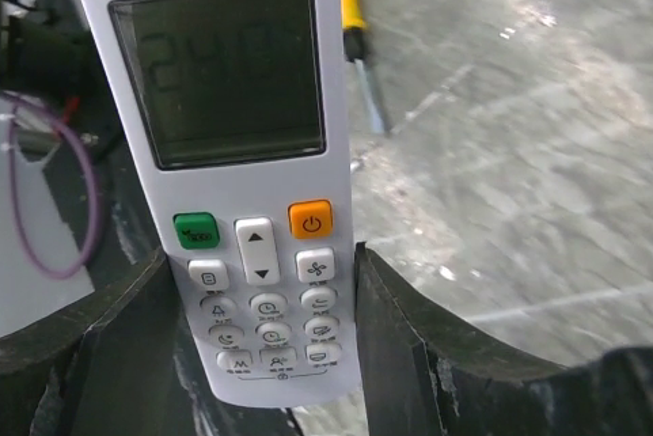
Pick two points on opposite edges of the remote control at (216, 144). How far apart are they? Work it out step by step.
True span: about 4.6 cm
Opposite edges: (131, 149), (348, 137)
Span in the image = sqrt((348 - 131)^2 + (149 - 137)^2) = 217 px
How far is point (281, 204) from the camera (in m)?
0.12
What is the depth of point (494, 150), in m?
0.28
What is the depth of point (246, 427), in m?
0.35
